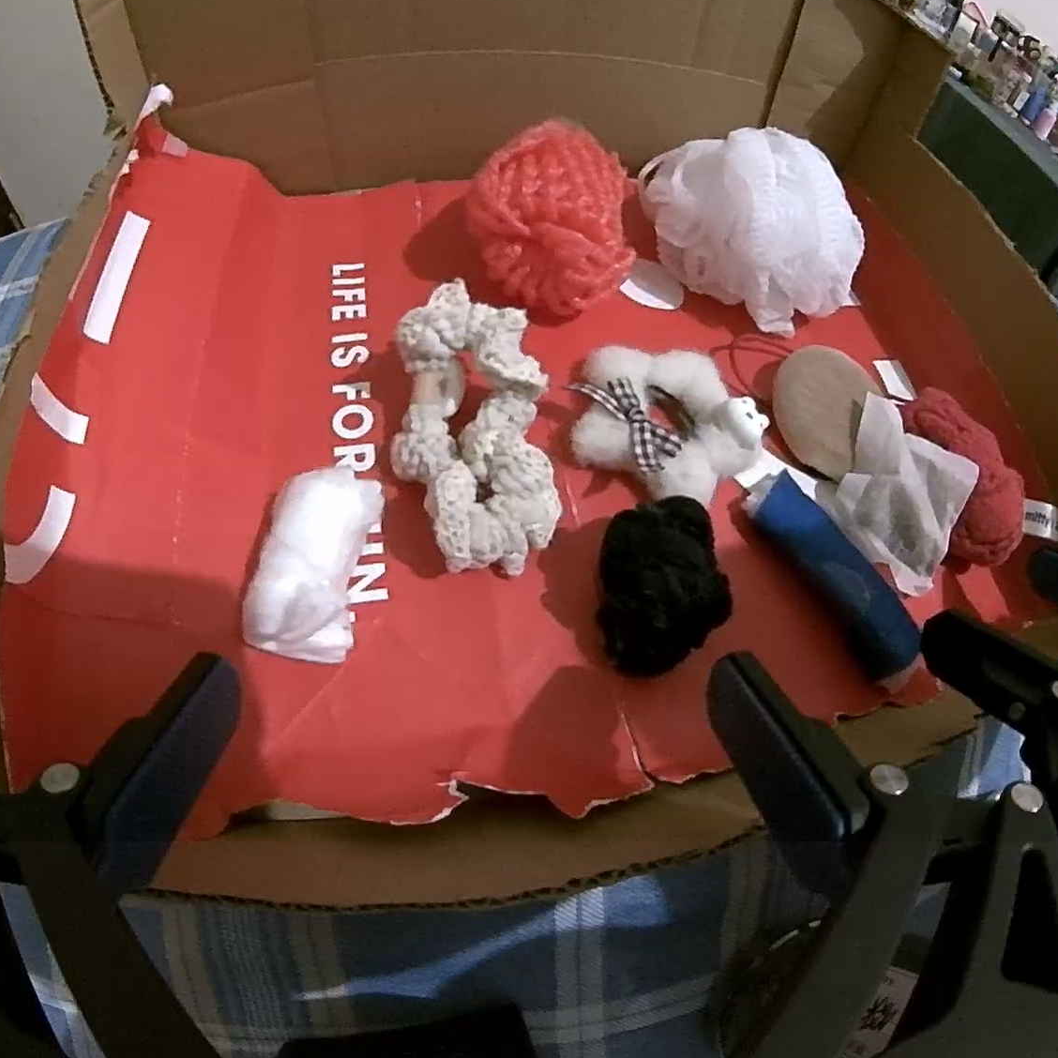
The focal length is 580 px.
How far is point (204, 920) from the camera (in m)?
0.106
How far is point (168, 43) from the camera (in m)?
0.148
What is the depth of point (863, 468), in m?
0.163
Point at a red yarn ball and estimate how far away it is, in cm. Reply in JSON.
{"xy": [546, 196], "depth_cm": 16.7}
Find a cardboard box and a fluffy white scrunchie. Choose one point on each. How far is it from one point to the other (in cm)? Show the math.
Cardboard box: at (364, 44), depth ≈ 17.1 cm
Fluffy white scrunchie: at (494, 497), depth ≈ 14.9 cm
Difference across the image ≈ 18.3 cm
Depth difference = 17.1 − 14.9 = 2.2 cm
Total distance = √(difference across the image² + depth difference²) = √(18.3² + 2.2²) = 18.4 cm
